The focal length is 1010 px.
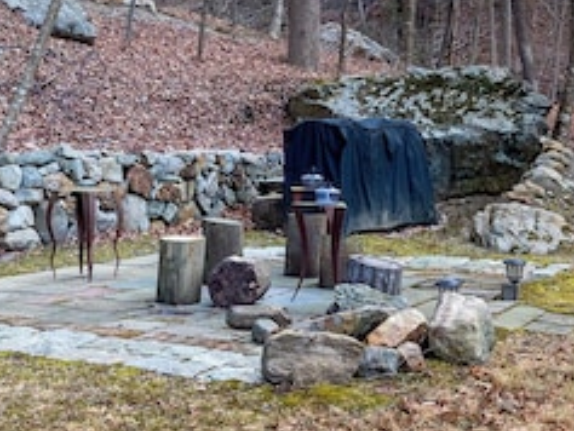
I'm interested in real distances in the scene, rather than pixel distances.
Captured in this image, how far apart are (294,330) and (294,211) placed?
79.9 inches

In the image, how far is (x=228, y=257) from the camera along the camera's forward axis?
5816 mm

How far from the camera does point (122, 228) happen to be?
332 inches

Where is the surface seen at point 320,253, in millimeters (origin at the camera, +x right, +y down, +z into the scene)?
(207, 236, 6367)

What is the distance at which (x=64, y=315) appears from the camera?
16.8 feet

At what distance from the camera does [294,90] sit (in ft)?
41.0

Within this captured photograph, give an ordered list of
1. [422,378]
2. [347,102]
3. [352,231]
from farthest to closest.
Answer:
[347,102]
[352,231]
[422,378]

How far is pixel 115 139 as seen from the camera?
985cm

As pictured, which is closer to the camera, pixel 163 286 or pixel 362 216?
pixel 163 286

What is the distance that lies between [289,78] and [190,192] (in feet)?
13.9

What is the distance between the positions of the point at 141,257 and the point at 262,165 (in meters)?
3.00

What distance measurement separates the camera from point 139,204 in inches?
341

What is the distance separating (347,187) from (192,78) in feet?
14.9

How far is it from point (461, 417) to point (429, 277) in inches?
121

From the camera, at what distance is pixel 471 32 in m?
25.0

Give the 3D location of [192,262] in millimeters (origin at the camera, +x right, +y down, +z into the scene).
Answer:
(-523, 261, 5560)

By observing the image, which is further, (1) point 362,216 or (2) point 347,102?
(2) point 347,102

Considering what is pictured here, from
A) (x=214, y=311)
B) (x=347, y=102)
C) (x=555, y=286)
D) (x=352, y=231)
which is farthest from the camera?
(x=347, y=102)

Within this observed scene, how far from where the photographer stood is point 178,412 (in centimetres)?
350

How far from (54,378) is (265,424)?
951mm

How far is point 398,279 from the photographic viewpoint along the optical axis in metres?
5.61

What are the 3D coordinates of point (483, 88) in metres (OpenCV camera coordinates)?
(2.17, -1.41, 11.43)
